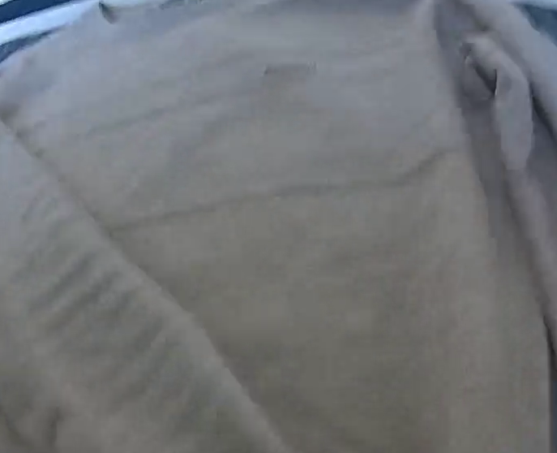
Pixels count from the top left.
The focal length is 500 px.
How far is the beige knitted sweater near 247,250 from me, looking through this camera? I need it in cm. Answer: It's about 24.6 centimetres away.
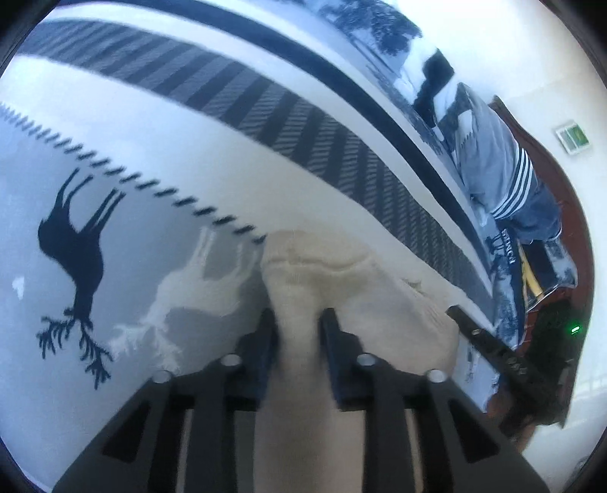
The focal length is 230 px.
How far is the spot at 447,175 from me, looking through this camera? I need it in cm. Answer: It's about 49.0 centimetres away.
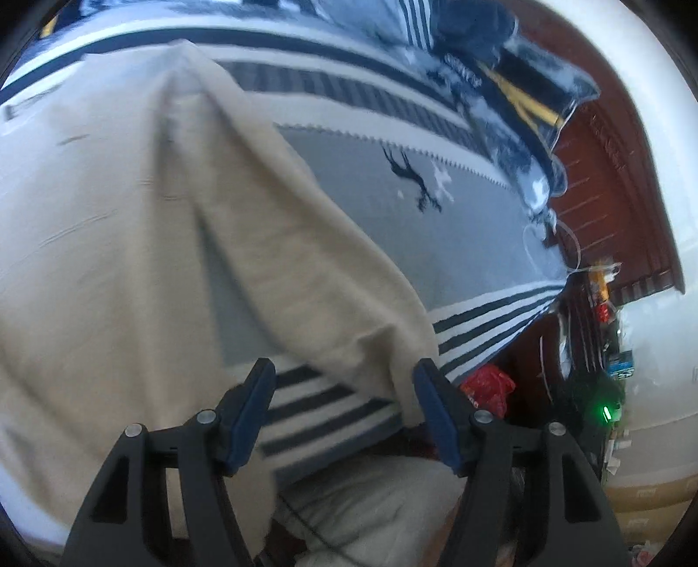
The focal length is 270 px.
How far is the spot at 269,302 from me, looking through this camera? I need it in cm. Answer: It's about 19.1 centimetres away.
